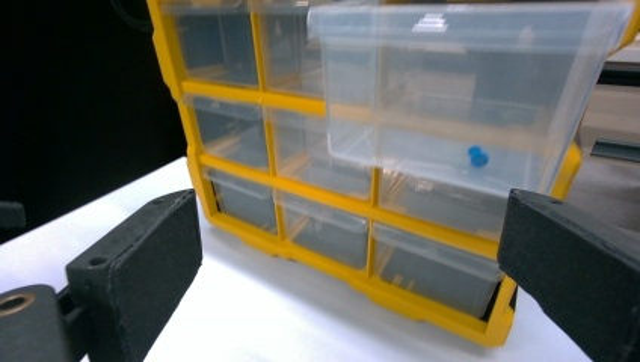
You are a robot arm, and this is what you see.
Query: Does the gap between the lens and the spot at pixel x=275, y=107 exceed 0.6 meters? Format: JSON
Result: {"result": false}
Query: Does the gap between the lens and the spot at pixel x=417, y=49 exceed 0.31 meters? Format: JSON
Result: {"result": false}
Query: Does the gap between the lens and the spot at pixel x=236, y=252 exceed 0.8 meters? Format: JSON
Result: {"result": false}
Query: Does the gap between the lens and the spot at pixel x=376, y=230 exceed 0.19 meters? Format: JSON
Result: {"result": true}
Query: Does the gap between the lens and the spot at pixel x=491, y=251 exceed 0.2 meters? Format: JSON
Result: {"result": true}
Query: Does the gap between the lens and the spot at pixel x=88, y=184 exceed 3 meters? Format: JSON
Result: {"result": false}
